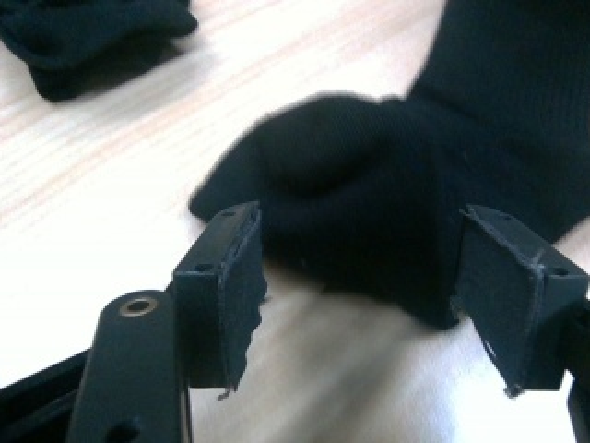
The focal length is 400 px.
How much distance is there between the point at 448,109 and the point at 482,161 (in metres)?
0.031

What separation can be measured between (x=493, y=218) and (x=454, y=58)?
119mm

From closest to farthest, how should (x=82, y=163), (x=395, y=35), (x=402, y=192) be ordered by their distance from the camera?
(x=402, y=192) → (x=82, y=163) → (x=395, y=35)

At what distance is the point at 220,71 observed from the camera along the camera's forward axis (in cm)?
17.7

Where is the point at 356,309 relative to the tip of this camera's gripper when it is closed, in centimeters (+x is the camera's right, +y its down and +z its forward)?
(0.1, 2.0, 1.2)

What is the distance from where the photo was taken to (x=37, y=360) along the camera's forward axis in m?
0.120

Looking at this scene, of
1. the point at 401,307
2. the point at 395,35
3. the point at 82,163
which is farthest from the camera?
the point at 395,35

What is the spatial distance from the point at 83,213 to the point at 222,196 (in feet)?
0.181

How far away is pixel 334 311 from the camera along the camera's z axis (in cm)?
12.5

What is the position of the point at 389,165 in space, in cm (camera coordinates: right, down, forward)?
(2.6, -1.5, 10.8)

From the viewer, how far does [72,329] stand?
0.124 metres

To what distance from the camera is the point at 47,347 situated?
0.398 feet

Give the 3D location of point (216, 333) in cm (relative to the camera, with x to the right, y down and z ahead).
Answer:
(-1.4, 2.0, 7.3)

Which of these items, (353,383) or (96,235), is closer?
(353,383)

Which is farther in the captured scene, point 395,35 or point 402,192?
point 395,35

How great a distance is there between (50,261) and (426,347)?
0.401 feet

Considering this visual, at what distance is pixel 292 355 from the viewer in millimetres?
118

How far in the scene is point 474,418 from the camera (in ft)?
0.357

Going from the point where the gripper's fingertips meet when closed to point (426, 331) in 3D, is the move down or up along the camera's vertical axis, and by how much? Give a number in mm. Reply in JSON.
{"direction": "down", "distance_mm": 26}

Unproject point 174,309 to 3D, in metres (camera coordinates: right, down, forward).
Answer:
(-0.020, 0.015, 0.069)

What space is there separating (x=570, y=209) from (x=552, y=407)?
6.8 cm

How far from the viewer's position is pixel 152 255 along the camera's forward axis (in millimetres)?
135

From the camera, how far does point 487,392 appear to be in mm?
112

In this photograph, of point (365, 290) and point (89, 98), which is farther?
point (89, 98)

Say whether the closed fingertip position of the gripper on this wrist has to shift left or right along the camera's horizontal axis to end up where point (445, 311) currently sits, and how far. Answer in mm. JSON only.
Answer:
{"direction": "right", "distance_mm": 26}

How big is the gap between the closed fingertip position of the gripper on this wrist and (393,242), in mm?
13
